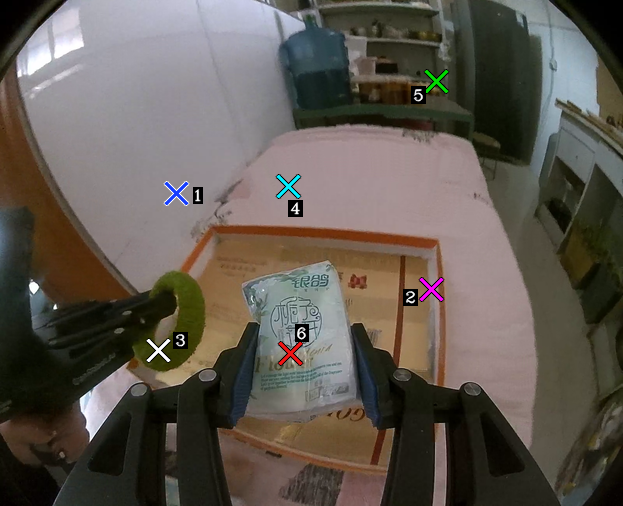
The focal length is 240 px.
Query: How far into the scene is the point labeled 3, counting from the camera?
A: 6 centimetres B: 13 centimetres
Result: B: 13 centimetres
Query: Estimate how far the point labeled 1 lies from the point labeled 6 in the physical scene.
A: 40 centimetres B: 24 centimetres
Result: A: 40 centimetres
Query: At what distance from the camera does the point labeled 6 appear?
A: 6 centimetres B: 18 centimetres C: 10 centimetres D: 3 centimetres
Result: C: 10 centimetres
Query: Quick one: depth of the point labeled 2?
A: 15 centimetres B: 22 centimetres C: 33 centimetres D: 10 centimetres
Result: B: 22 centimetres
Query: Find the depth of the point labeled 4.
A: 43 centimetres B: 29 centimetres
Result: A: 43 centimetres
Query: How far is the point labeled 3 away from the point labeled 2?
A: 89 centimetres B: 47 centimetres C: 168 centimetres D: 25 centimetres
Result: D: 25 centimetres
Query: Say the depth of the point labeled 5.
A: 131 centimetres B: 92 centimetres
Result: A: 131 centimetres
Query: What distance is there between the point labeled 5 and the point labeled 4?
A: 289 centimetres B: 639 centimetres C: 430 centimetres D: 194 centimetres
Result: D: 194 centimetres
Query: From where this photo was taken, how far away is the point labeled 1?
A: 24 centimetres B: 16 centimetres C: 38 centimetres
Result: C: 38 centimetres
